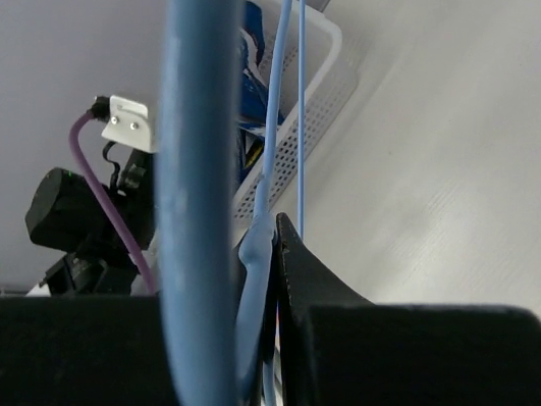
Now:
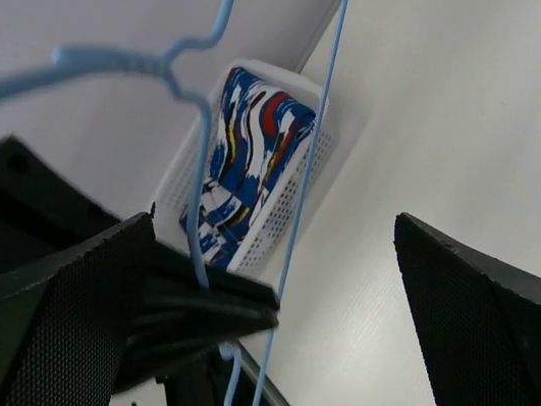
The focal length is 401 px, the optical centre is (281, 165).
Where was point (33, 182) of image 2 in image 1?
moved
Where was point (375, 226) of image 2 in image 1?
[383, 184]
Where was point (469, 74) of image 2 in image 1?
[514, 15]
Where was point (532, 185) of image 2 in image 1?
out of view
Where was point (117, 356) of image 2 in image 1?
on the gripper
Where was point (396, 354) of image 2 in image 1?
hidden
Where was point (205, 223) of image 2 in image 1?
hidden
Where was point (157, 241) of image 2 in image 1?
on the gripper
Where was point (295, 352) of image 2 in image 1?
hidden
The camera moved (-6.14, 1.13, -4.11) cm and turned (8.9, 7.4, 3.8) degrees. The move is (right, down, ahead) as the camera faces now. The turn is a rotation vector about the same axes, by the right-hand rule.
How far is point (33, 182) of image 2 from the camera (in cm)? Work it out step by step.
In image 1: it moved, so can't triangulate
Depth ≈ 14.0 cm
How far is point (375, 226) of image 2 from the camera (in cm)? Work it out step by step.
In image 1: (383, 184)
Lens distortion: small
Corrected for the turn = (383, 184) rotated by (-8.9, -7.4, -3.8) degrees = (334, 241)
Disparity in x = 334 - 375 = -41 px
Pixels from centre = 334 - 281 = 53 px
Depth = (focal length × move right - pixels from centre × move ahead) / disparity = (401 × (-6.14) - 53 × (-4.11)) / (-41) = (-2462.14 - (-217.83)) / (-41) = -2244.31 / (-41) = 54.7 cm
